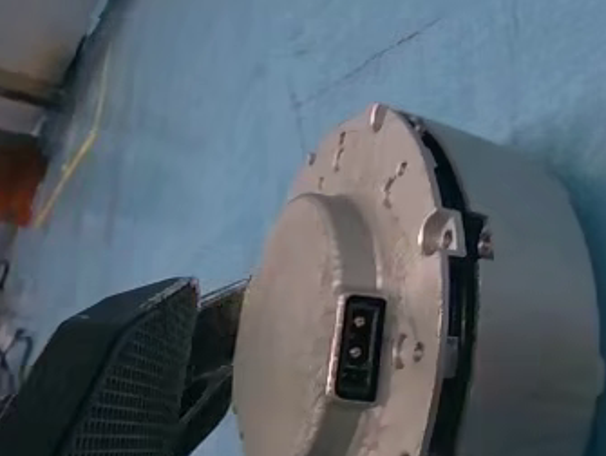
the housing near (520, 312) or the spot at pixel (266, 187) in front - The housing near (520, 312)
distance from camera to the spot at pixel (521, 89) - 16 cm
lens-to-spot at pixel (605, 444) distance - 12 cm
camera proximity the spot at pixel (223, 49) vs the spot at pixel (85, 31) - The spot at pixel (223, 49)
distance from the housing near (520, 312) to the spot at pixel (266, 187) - 19 cm
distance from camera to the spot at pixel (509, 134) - 17 cm
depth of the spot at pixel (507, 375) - 11 cm
